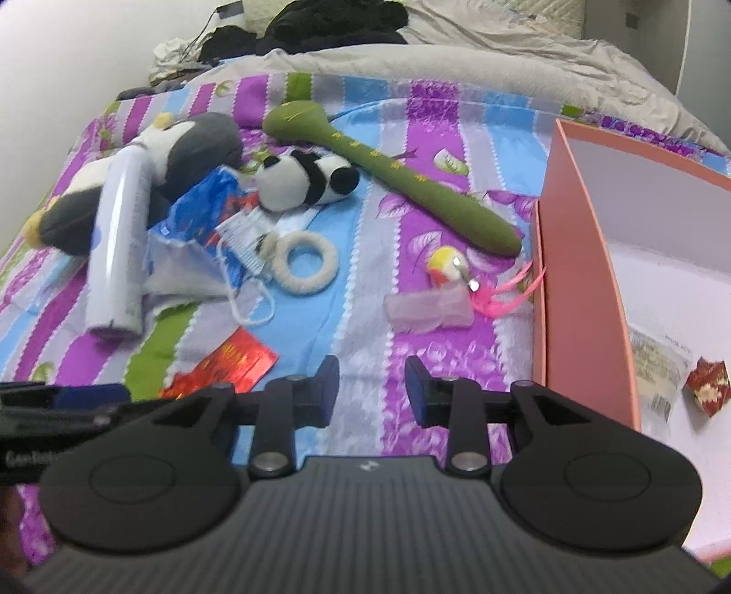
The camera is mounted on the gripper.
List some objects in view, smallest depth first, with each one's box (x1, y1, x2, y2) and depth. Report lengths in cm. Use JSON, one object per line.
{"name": "red candy wrapper", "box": [159, 328, 278, 398], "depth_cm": 22.6}
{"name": "white cylindrical bottle", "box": [86, 144, 154, 337], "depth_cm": 24.0}
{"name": "translucent pink plastic piece", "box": [384, 282, 474, 334], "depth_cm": 24.5}
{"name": "translucent pink plastic piece", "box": [471, 262, 546, 318], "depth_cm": 24.9}
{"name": "blue plastic bag", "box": [145, 167, 256, 297], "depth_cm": 25.7}
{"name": "beige ring toy", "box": [261, 231, 339, 295], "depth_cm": 26.8}
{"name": "panda plush toy", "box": [255, 149, 360, 212], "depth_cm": 32.2}
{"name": "gray penguin plush toy", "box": [22, 112, 243, 256], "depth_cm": 32.8}
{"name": "green plush stick", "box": [263, 101, 521, 257], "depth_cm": 44.7}

